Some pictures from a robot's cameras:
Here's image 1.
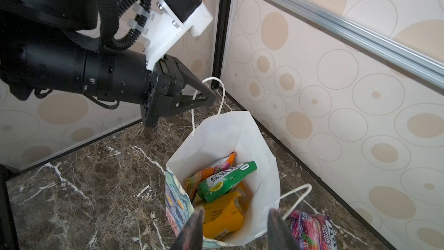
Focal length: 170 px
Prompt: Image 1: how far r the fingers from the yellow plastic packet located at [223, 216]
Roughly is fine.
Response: roughly 29 cm

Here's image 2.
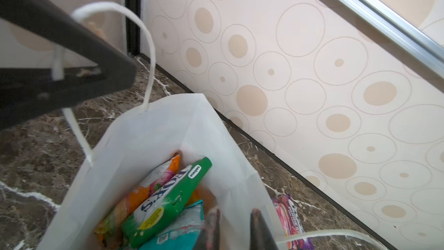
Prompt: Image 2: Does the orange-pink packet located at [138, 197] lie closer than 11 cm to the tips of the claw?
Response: No.

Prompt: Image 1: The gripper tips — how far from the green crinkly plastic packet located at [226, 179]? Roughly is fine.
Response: The fingertips are 28 cm from the green crinkly plastic packet located at [226, 179].

